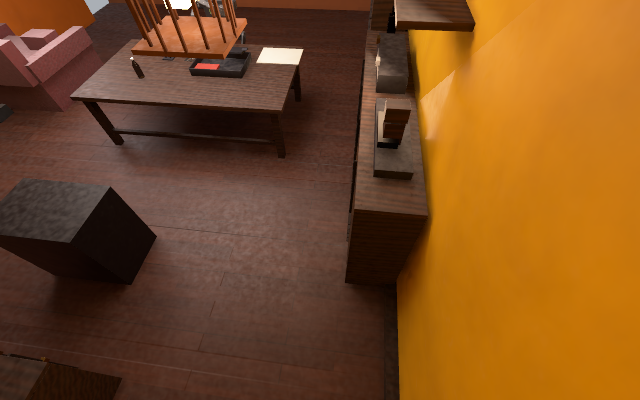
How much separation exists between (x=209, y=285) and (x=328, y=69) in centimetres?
370.2

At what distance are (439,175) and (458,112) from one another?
34.0 cm

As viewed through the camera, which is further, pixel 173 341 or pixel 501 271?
pixel 173 341

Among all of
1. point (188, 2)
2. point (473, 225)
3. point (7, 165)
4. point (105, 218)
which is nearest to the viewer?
point (473, 225)

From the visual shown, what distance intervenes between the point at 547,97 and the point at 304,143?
304.8 centimetres

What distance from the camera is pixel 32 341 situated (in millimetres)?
2328

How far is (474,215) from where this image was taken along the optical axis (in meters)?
1.087

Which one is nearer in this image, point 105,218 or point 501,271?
point 501,271

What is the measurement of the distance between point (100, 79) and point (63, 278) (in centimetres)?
217.0

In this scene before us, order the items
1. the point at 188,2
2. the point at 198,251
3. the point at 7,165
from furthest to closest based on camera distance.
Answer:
the point at 7,165 → the point at 198,251 → the point at 188,2

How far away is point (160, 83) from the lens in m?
3.220

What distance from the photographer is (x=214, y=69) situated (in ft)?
10.509

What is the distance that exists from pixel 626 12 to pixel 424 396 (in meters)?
1.622

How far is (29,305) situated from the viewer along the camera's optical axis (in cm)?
250.0

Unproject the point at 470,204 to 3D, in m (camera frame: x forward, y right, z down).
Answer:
(1.131, 0.582, 0.017)

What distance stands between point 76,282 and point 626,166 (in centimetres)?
352.3

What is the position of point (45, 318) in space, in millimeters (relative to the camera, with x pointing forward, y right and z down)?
(2433, -2282, 985)

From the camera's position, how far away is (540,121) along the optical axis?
0.752 metres

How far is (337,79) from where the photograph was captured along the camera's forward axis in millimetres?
4500

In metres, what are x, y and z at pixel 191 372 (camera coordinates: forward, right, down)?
(2.177, -0.956, 1.283)

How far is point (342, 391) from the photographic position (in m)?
2.088

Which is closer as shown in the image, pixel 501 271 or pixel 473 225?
pixel 501 271

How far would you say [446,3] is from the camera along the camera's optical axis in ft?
4.513
